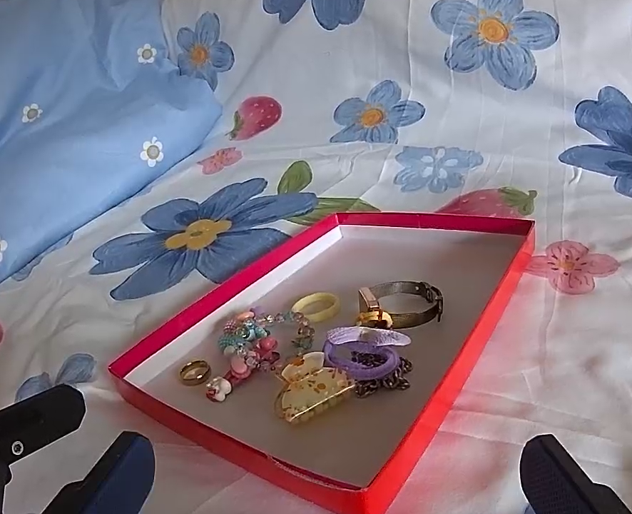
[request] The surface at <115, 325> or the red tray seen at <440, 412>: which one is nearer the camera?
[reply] The red tray seen at <440, 412>
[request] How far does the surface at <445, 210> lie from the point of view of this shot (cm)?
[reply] 46.7 centimetres
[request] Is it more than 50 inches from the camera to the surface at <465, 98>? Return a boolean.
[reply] False
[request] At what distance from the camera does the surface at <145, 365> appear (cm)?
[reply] 30.1 centimetres
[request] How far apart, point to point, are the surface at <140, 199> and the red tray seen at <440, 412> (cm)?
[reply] 62.0 centimetres
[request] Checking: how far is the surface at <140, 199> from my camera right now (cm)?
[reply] 68.1 centimetres
